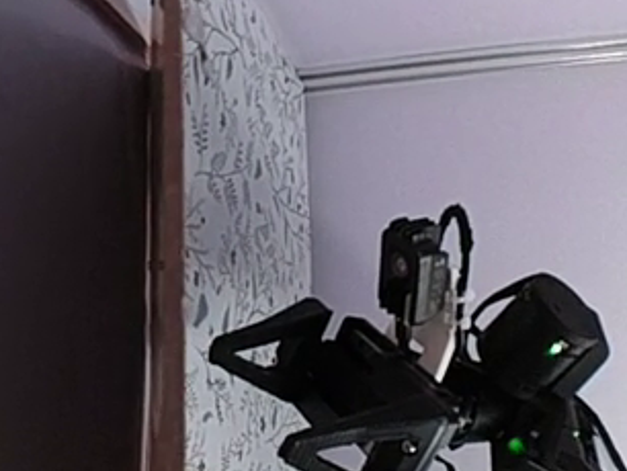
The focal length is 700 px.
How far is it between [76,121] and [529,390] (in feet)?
1.01

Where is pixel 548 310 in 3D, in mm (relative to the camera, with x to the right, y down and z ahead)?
(140, 46, 400)

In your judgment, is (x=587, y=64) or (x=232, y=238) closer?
(x=232, y=238)

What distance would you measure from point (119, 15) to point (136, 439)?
0.756ft

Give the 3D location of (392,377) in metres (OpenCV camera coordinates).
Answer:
(0.044, 0.078, 0.380)

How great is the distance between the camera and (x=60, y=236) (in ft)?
0.96

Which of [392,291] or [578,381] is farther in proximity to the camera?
[578,381]

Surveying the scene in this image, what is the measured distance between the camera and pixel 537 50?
979mm

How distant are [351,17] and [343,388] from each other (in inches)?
22.92

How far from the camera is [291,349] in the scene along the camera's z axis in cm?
42.4

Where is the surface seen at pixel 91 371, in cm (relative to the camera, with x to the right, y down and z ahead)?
(-10.2, 6.5, 31.2)

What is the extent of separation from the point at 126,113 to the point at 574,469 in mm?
370

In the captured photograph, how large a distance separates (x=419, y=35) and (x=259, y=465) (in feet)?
2.00

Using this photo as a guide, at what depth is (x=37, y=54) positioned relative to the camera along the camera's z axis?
0.910 ft

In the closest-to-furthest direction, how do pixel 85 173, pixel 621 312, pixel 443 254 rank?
pixel 85 173 < pixel 443 254 < pixel 621 312

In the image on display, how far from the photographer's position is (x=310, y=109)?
102.4cm

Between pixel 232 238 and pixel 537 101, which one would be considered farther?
pixel 537 101

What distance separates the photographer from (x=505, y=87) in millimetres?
1005

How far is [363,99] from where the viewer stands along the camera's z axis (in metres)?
1.03

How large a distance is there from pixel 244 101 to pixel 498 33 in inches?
18.66

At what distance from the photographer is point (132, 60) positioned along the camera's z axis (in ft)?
1.23

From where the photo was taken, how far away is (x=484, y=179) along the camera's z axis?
99.1 centimetres

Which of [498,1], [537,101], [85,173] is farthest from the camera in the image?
[537,101]
